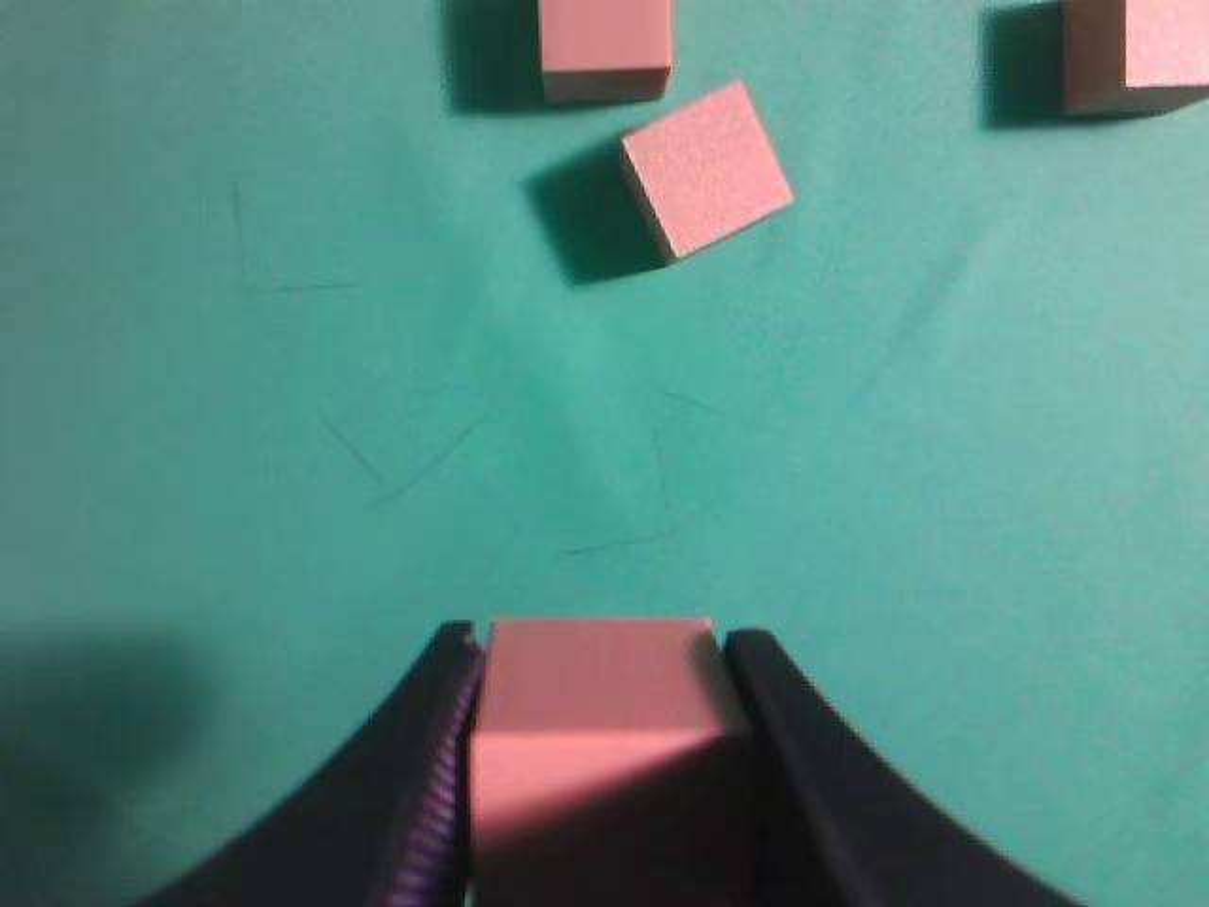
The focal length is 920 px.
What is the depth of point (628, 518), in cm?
24.5
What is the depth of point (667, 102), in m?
0.238
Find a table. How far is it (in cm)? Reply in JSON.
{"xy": [229, 475], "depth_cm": 24.1}
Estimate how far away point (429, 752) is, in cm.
8.7
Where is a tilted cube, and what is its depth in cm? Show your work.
Pixel: (709, 169)
Edge pixels: (675, 112), (735, 232)
Apparent size = √((735 - 675)² + (232 - 112)²) = 134 px
Real size ≈ 3.0 cm
Depth = focal length × real size / apparent size = 920 × 3.0 / 134 = 20.6 cm
